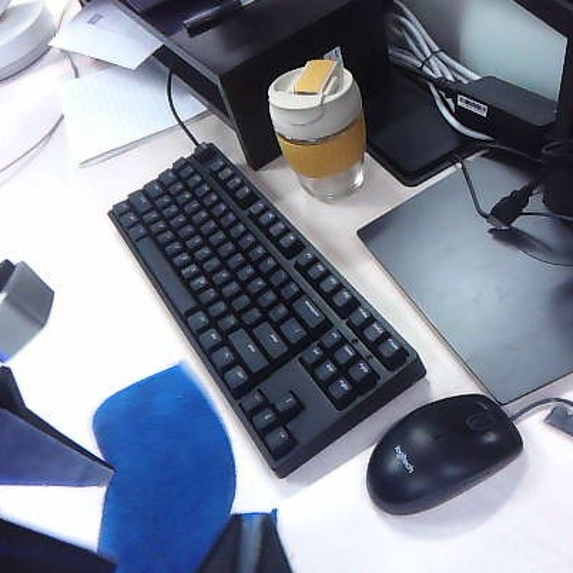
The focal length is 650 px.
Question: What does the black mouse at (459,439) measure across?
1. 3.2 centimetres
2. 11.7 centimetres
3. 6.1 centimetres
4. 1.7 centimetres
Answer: 3

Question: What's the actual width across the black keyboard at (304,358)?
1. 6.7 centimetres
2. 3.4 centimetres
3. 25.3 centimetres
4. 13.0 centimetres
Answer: 4

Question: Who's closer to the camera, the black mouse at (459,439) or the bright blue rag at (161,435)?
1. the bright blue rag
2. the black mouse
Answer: 2

